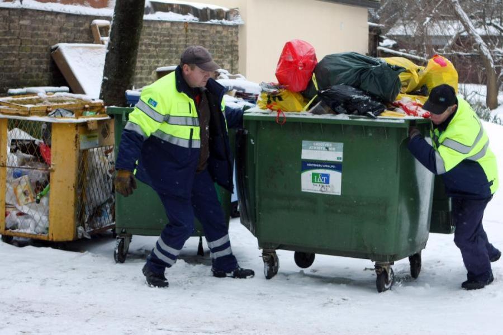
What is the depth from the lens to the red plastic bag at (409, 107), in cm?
1018.5
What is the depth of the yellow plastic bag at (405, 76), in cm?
1081.5
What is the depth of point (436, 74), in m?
10.95
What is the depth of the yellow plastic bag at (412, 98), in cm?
1060.5
